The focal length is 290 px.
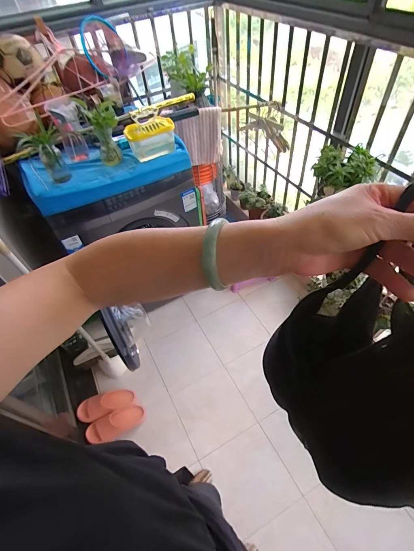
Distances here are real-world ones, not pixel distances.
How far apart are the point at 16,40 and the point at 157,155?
28.56 inches

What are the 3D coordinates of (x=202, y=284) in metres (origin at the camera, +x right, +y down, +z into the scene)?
(-0.005, 0.008, 0.284)

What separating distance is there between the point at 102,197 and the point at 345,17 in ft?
4.00

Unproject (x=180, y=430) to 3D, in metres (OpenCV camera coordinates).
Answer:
(-0.121, 0.700, 1.325)

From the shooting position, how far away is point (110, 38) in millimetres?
1370

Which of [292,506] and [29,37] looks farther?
[29,37]

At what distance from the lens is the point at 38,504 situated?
0.19m

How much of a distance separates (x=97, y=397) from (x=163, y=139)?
116.2 centimetres

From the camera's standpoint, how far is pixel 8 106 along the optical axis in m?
1.21

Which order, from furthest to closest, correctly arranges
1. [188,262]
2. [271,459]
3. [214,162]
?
[214,162], [271,459], [188,262]

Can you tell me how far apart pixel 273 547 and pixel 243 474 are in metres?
0.24

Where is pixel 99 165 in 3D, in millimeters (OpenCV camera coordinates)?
(-437, -446, 1189)

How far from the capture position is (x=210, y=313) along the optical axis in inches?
66.80

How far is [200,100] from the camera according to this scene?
4.691 ft

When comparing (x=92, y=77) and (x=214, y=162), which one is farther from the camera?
(x=214, y=162)

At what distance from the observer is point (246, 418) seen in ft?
4.31

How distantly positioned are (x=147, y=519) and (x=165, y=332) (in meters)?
1.39

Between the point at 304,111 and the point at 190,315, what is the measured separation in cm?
119.8

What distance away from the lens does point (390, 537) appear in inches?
41.81

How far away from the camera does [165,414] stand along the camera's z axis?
4.514 feet

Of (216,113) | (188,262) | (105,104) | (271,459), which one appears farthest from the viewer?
(216,113)

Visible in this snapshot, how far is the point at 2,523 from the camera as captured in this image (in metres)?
0.17

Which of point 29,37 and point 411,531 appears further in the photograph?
point 29,37
